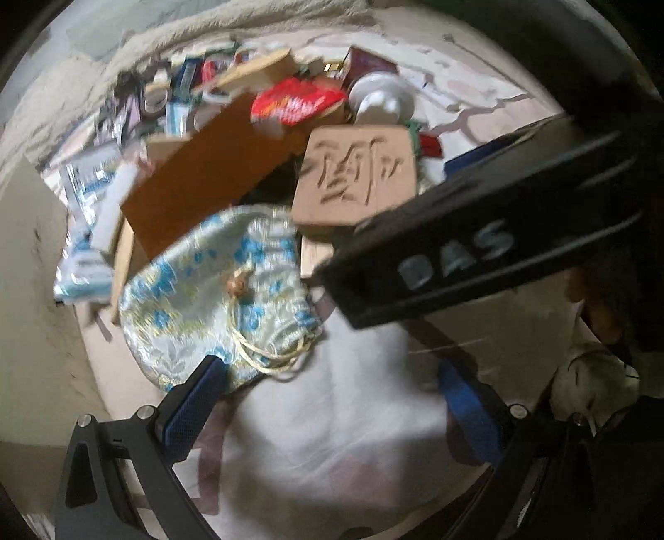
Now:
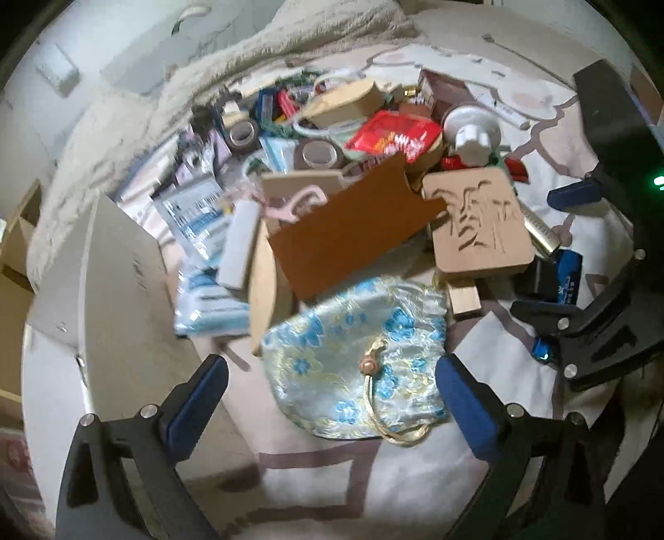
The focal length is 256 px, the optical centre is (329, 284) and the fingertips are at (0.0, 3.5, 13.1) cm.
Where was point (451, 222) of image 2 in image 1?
[323, 173]
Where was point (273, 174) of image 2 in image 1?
[159, 137]
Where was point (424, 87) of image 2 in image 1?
[346, 61]
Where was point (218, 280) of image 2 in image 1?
[91, 243]
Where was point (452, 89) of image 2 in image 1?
[377, 66]
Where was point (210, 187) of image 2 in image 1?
[110, 152]
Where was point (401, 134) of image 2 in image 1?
[296, 98]
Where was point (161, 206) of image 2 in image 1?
[64, 169]
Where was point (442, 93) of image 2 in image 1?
[362, 67]
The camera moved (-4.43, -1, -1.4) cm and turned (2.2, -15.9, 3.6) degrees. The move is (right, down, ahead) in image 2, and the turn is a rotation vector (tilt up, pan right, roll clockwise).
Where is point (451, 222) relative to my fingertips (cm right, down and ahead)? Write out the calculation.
Match in image 1: (323, 173)
Lens distortion: too large to triangulate
Depth by eye: about 13.7 cm
Right of the camera: about 7.3 cm
Down from the camera: about -3.7 cm
From the fingertips = (right, down, depth) - fingertips = (7.3, -3.7, 13.7) - (0.0, 3.5, 13.1) = (7.3, -7.2, 0.6) cm
Between the fingers? no
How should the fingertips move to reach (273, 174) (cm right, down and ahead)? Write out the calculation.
Match in image 1: (159, 137)
Lens distortion: too large to triangulate
Depth by eye: about 17.5 cm
Right of the camera: about -4.1 cm
Down from the camera: about -8.2 cm
From the fingertips = (right, down, depth) - fingertips = (-4.1, -8.2, 17.5) - (0.0, 3.5, 13.1) = (-4.1, -11.7, 4.4) cm
Between the fingers? no
